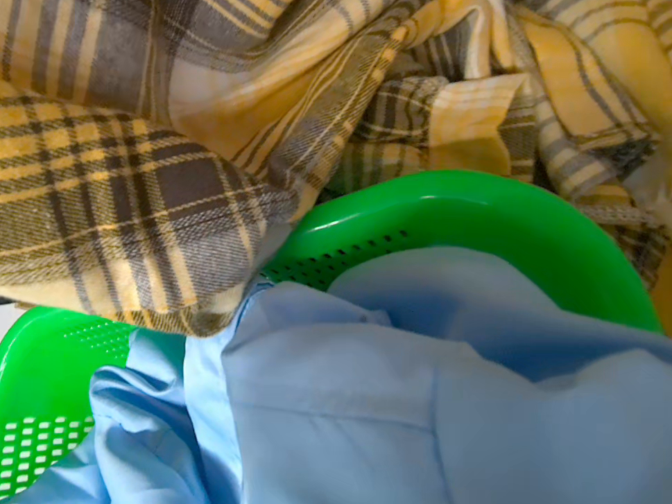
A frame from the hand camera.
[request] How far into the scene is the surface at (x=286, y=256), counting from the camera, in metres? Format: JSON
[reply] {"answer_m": 0.216}
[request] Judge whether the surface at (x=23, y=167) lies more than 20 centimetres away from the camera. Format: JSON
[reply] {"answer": false}
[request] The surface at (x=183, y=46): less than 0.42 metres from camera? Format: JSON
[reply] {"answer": true}
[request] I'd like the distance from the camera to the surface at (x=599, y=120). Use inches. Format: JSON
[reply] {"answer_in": 9.9}
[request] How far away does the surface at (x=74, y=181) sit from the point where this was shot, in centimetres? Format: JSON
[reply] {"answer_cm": 13.7}
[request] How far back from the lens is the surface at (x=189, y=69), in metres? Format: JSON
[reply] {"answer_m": 0.219}
